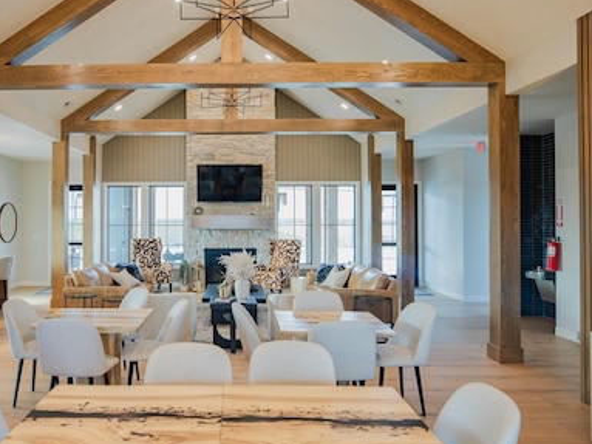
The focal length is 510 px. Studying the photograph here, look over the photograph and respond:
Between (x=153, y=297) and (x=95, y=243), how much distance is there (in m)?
6.13

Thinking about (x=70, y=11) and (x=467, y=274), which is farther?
(x=467, y=274)

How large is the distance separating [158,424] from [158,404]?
191 millimetres

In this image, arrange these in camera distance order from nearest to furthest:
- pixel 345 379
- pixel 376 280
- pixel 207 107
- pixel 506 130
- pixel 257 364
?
pixel 257 364 < pixel 345 379 < pixel 506 130 < pixel 376 280 < pixel 207 107

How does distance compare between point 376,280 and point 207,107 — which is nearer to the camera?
point 376,280

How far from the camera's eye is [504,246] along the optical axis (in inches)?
223

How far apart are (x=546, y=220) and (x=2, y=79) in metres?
7.91

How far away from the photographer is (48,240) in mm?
11090

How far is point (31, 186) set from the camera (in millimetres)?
11032

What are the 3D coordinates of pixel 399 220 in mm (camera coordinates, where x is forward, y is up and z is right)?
(8637, 19, 1650)

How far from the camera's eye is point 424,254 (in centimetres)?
1211

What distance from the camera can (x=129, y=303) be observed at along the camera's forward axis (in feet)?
14.4

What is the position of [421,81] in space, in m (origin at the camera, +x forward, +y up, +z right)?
(5.60, 1.47, 1.28)

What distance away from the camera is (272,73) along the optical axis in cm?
536

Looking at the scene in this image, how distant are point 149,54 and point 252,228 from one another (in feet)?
13.2

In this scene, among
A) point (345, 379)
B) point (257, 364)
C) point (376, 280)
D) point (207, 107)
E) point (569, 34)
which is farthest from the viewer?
point (207, 107)

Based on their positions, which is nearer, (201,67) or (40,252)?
(201,67)

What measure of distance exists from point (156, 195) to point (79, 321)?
27.0 feet

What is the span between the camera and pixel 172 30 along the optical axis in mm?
7590

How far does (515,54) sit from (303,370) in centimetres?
450

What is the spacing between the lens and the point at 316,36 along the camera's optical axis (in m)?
7.52

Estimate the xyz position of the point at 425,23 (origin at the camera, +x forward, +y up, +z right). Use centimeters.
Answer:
(560, 206, 132)

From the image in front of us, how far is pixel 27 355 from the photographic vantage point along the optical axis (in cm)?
352
